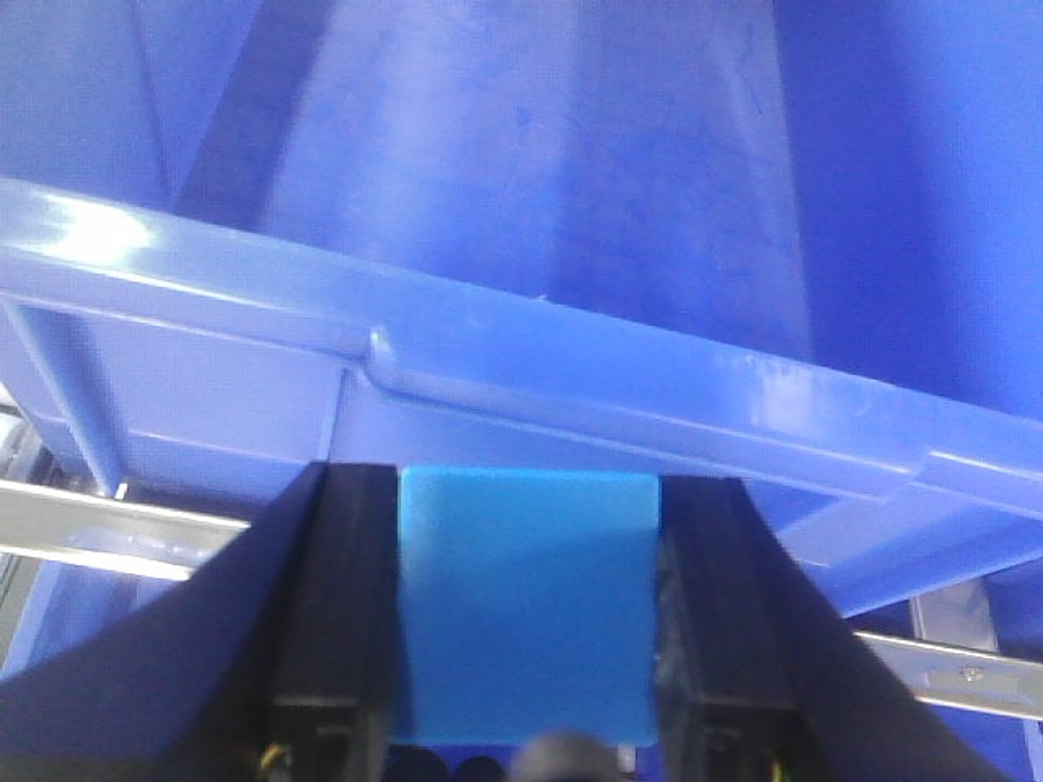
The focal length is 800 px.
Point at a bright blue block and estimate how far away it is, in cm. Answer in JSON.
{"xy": [527, 601], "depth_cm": 10.0}
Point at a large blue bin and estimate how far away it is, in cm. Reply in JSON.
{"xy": [540, 373], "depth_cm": 16.3}
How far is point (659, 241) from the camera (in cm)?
42.3
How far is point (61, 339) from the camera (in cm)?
19.6
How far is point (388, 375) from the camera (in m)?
0.16
